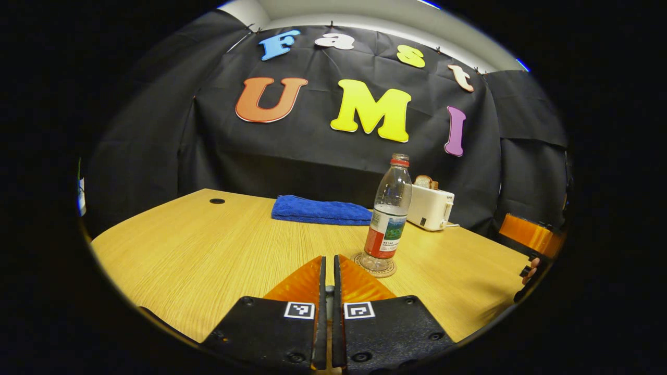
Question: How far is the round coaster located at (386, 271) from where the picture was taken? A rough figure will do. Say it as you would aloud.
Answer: twenty-three centimetres

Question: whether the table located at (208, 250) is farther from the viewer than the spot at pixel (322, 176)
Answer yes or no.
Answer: no

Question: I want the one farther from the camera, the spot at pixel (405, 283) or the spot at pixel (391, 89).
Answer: the spot at pixel (391, 89)

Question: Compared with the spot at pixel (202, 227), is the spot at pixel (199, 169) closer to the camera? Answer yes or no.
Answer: no

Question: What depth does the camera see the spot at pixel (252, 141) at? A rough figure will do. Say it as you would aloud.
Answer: fifty-seven centimetres

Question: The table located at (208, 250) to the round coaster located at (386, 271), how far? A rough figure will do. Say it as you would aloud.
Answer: thirty centimetres

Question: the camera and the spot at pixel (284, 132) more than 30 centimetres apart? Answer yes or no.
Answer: yes

